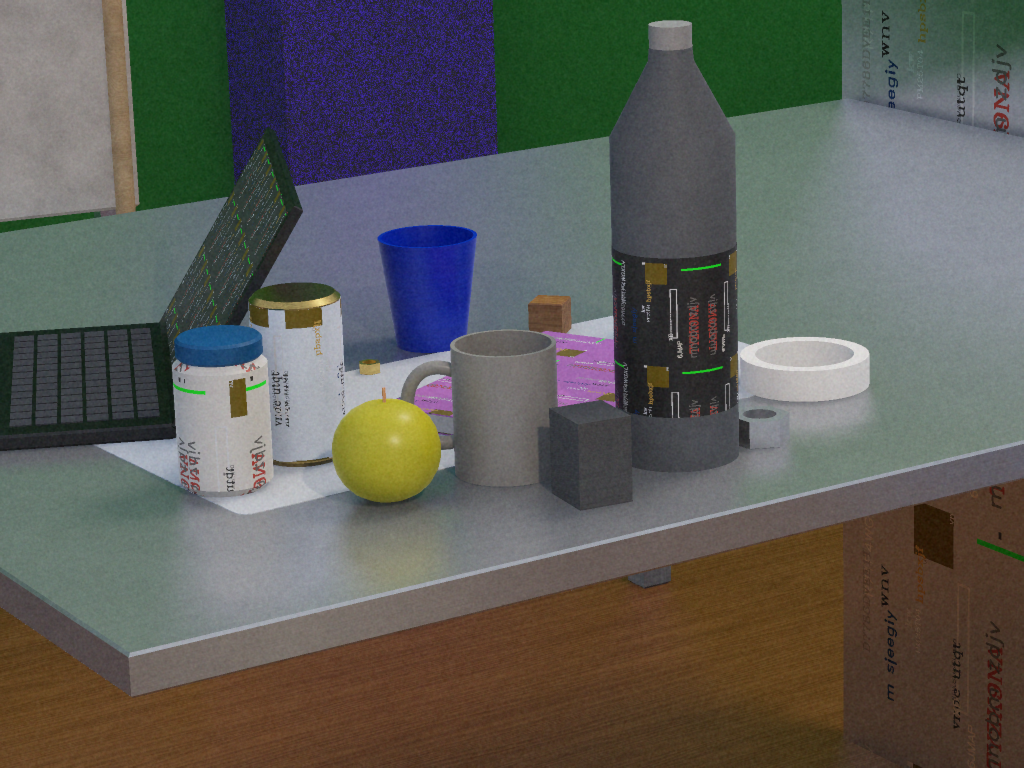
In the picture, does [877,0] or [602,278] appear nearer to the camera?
[602,278]

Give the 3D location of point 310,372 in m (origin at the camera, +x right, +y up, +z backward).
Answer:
(-0.143, 0.008, -2.201)

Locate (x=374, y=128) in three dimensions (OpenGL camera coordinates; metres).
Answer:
(-0.217, 0.404, -4.897)

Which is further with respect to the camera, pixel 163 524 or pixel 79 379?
pixel 79 379

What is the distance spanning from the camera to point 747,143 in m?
3.282

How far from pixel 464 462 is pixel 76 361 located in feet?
1.436

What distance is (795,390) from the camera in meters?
2.340

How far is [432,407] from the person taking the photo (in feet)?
7.557

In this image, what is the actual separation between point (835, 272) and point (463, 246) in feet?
1.324

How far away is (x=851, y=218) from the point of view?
115.30 inches

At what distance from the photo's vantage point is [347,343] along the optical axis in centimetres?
254.9

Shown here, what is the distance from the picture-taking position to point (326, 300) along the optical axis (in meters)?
2.199

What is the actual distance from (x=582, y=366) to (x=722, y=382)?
0.239m

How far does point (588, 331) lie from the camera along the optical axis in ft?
8.396

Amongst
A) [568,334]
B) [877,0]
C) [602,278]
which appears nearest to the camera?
[568,334]

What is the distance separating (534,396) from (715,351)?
132 millimetres

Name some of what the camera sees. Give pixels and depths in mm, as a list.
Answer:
- can (302, 368): 2199 mm

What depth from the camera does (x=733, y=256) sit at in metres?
2.169
